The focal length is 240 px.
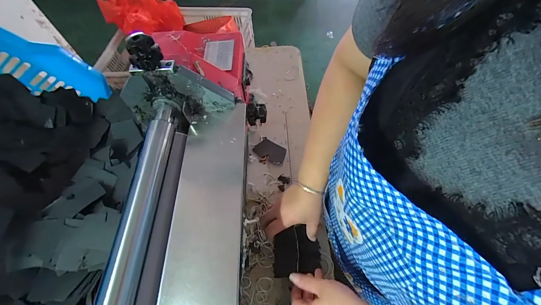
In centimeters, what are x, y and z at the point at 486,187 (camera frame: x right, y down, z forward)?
(13.2, 2.2, 15.0)

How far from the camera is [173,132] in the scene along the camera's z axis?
0.396m

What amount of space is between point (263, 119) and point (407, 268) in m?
0.357

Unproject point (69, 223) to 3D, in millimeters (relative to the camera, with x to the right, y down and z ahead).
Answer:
(-318, 112, 388)

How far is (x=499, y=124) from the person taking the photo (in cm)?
14.5

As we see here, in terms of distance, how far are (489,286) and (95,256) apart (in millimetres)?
435

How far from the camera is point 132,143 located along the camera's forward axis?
54.4cm

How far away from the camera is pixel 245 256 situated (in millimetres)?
379

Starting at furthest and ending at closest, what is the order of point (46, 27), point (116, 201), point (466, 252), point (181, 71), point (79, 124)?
point (46, 27)
point (79, 124)
point (116, 201)
point (181, 71)
point (466, 252)

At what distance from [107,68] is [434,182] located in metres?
1.246

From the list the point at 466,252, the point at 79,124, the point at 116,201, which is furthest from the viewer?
the point at 79,124

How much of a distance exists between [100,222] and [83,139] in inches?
9.55

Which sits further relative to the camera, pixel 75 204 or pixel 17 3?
pixel 17 3

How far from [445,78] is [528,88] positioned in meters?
0.039

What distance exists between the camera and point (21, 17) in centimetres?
59.6

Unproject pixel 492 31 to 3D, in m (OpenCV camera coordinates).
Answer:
(0.131, -0.071, 0.144)

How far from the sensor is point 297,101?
27.48 inches

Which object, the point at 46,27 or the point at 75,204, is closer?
the point at 75,204

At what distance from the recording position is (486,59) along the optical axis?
14.8 cm

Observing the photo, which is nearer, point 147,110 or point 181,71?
point 181,71

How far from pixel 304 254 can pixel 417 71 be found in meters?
0.366

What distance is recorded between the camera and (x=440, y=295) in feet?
0.523

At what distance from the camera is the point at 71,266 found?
35.1cm
